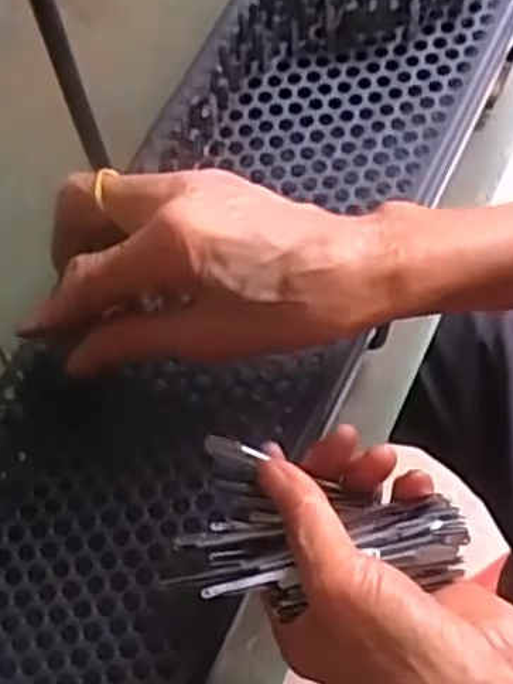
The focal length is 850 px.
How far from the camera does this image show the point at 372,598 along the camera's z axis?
0.911 ft

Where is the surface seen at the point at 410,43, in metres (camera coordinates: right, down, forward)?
(0.082, -0.152, 0.480)

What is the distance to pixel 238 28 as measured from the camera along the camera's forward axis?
0.477 metres

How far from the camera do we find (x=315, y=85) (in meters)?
0.474

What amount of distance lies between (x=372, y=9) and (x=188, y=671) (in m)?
0.347

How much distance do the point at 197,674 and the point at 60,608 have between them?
6.5 centimetres

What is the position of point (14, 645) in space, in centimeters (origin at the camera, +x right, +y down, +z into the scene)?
(-10.3, 12.9, 35.0)

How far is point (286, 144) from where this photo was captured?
1.489 feet

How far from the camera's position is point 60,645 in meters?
0.347

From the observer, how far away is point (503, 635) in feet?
0.896

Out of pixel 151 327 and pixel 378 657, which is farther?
pixel 151 327

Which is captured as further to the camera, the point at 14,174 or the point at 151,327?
the point at 14,174

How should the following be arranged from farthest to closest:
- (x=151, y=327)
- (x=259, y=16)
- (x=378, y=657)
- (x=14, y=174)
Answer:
(x=14, y=174) → (x=259, y=16) → (x=151, y=327) → (x=378, y=657)

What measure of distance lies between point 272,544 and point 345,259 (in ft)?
0.368

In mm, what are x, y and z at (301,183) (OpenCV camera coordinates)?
(23, -75, 444)

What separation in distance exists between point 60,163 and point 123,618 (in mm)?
302

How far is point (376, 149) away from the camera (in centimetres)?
44.9

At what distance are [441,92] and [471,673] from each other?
1.018 feet

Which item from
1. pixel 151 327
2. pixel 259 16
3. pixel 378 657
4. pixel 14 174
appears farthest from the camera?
pixel 14 174

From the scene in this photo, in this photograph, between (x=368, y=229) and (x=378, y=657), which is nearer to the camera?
(x=378, y=657)

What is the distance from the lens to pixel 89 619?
35.1 cm

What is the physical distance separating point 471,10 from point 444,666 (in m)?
0.359

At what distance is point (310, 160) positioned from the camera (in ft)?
1.473
